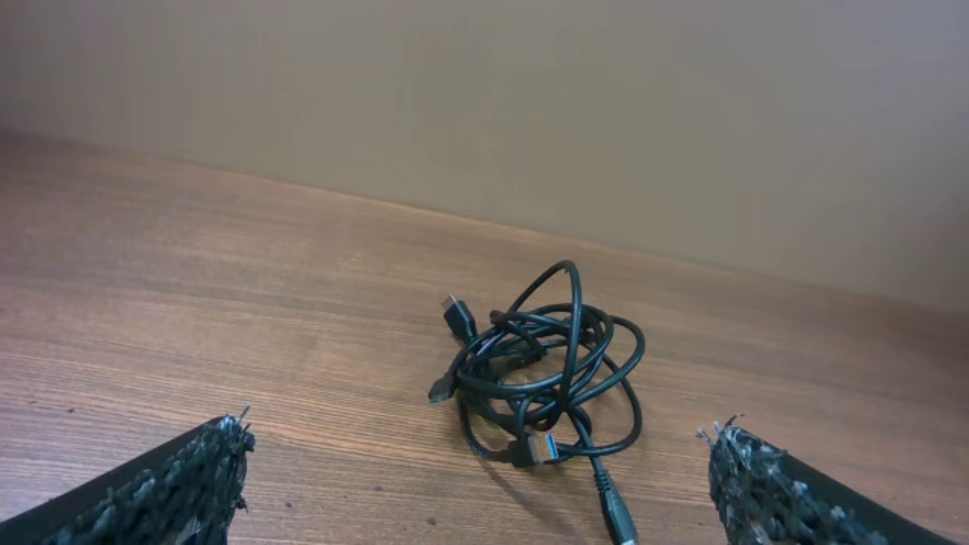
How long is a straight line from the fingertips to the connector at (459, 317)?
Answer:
Around 0.300 m.
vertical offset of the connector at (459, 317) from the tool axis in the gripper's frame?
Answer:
0.133 m down.
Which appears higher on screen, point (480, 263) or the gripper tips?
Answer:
Point (480, 263).
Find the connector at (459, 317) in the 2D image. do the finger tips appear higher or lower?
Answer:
Lower.
